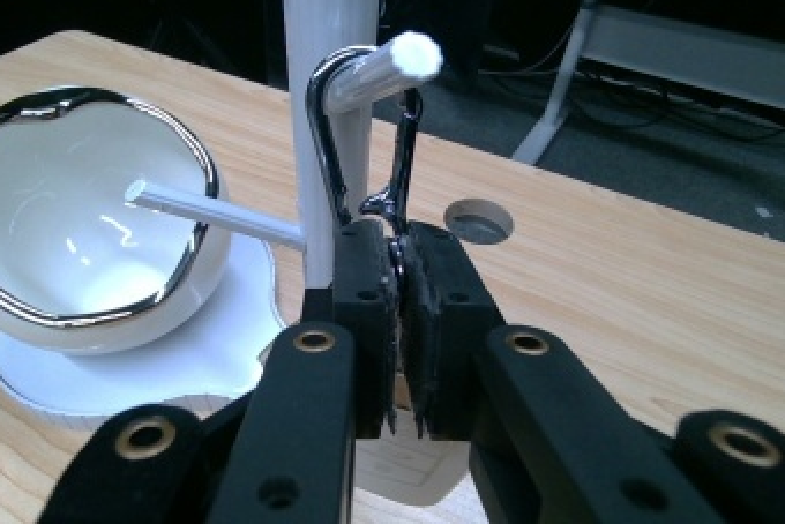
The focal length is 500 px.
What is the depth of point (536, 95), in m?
1.79
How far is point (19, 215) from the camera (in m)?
0.26
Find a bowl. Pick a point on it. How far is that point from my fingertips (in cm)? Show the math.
Where the fingertips would meet: pixel (389, 275), depth ≈ 11.2 cm
Bowl: pixel (84, 271), depth ≈ 28.5 cm
Ahead = object depth − fingertip depth = 28.5 − 11.2 = 17.3 cm
Right of the fingertips ≈ -16.0 cm
Down from the fingertips ≈ 0.8 cm
Total distance = √(ahead² + right² + down²) = √(17.3² + (-16.0)² + 0.8²) = 23.6 cm
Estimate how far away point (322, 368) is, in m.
0.07
